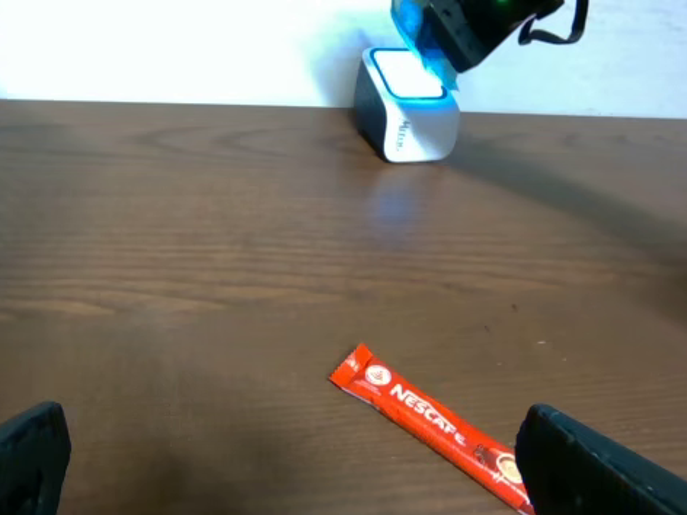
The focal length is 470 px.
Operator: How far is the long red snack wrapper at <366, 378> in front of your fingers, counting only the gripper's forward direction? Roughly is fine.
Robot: 6 in.
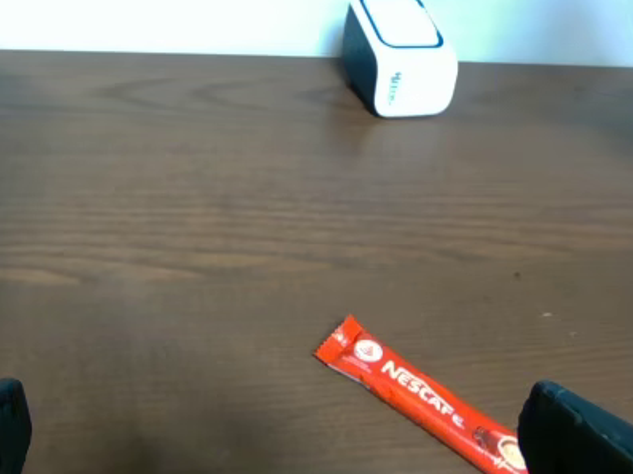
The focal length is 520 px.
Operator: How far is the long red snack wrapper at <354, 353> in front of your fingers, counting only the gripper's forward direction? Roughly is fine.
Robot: 6 in.
